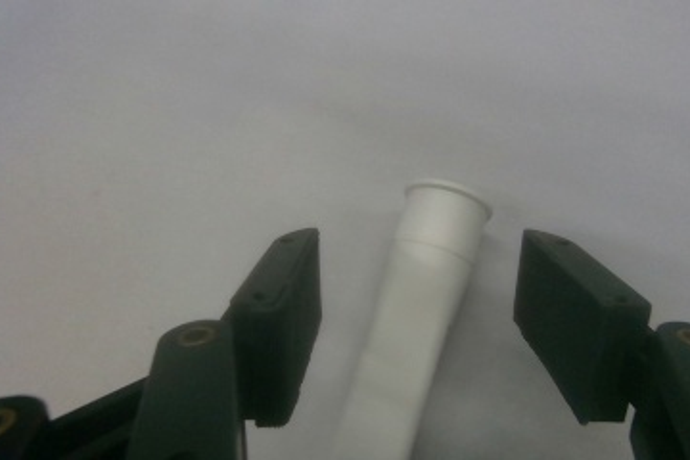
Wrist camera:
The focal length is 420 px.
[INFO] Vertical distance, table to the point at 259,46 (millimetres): 0
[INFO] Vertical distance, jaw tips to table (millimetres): 21
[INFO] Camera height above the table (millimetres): 130
